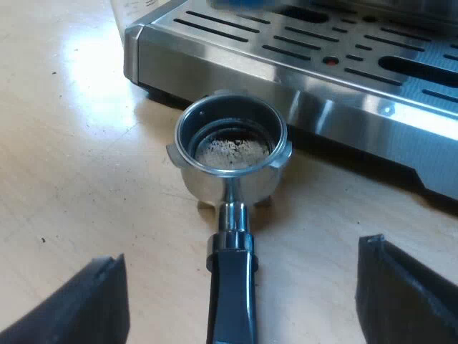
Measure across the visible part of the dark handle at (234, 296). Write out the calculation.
Real size ≈ 2.0 cm
Edges: (210, 296), (254, 296)
Size in the image = 254 - 210 = 44 px
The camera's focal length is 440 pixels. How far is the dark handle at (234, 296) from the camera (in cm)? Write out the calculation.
Depth = focal length · real size / size in the image = 440 · 2.0 / 44 = 20.0 cm
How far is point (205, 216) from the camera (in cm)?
27.2
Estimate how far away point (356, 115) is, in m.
0.263
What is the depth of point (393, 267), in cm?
9.1
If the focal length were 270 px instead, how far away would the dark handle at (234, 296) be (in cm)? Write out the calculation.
Depth = focal length · real size / size in the image = 270 · 2.0 / 44 = 12.3 cm
